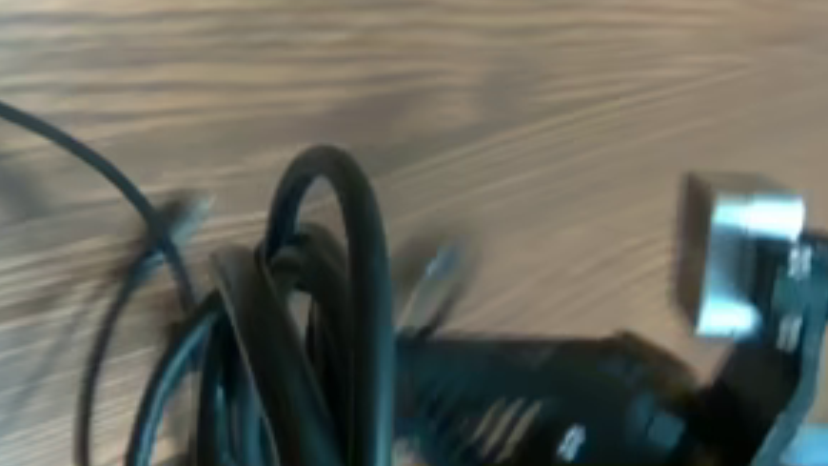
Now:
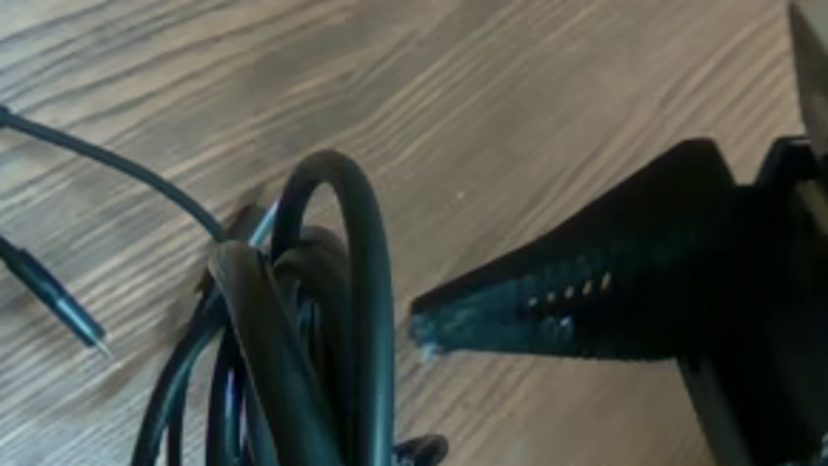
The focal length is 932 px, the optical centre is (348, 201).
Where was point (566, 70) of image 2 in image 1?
[482, 222]
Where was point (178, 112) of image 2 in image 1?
[152, 139]
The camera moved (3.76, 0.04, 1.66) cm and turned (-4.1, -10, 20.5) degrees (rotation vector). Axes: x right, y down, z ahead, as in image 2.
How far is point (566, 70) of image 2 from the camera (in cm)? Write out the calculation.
Match in image 1: (482, 222)
Lens distortion: small
Without the rotation = (482, 222) rotated by (4.1, 10, -20.5) degrees = (638, 76)
Parallax in x = 638 − 566 = 72 px
Pixels from centre = 638 − 348 = 290 px
Depth = (focal length × move right − pixels from centre × move ahead) / parallax = (932 × 3.76 − 290 × 1.66) / 72 = (3504.32 − 481.4) / 72 = 3022.92 / 72 = 42.0 cm
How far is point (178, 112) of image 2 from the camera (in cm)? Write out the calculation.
Match in image 1: (152, 139)
Lens distortion: small
Without the rotation = (152, 139) rotated by (4.1, 10, -20.5) degrees = (293, 118)
Parallax in x = 293 − 178 = 115 px
Pixels from centre = 293 − 348 = -55 px
Depth = (focal length × move right − pixels from centre × move ahead) / parallax = (932 × 3.76 − (-55) × 1.66) / 115 = (3504.32 − (-91.3)) / 115 = 3595.62 / 115 = 31.3 cm
